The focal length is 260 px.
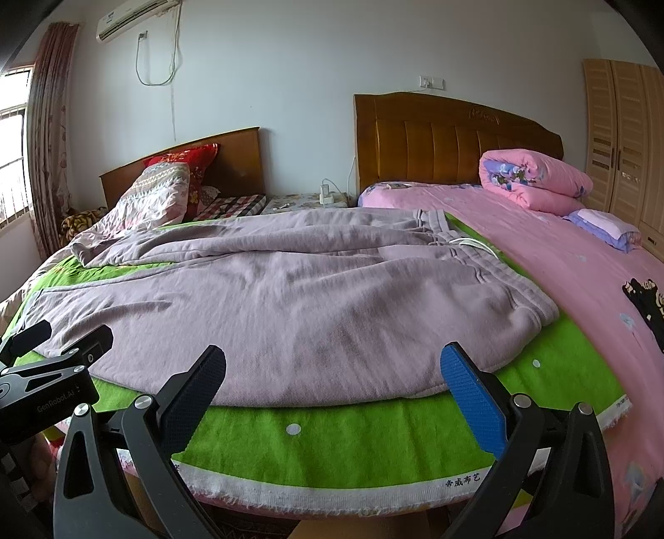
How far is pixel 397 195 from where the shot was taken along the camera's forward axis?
1.13 m

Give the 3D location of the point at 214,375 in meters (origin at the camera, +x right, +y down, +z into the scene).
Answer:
(-0.048, 0.043, 0.092)

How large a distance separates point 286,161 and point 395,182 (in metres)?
0.70

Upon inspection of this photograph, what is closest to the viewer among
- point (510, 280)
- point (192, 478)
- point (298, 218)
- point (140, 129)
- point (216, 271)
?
point (192, 478)

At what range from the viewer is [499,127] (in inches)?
52.52

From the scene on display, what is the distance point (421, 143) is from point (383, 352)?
152.9 cm

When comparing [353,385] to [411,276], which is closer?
[353,385]

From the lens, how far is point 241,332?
24.2 centimetres

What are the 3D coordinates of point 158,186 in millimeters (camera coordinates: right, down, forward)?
(-969, -474, 1167)

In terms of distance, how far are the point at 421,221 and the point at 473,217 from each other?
51.9 centimetres

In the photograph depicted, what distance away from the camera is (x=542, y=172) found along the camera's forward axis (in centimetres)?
91.9

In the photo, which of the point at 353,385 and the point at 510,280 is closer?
the point at 353,385

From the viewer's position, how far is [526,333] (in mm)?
197

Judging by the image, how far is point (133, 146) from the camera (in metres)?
1.40

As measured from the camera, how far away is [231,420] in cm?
16.0

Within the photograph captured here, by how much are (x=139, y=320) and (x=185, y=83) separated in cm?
185.6

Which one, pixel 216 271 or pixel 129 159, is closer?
pixel 216 271

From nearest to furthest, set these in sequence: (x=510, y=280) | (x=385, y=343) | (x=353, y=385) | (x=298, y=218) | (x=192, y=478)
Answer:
(x=192, y=478)
(x=353, y=385)
(x=385, y=343)
(x=510, y=280)
(x=298, y=218)

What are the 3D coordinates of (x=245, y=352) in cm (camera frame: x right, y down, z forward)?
(-7.8, 7.5, 21.8)

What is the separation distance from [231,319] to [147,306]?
0.14m

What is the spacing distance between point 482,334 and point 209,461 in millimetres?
247

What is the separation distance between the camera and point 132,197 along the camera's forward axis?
1.19 m

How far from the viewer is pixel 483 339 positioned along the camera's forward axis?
201mm
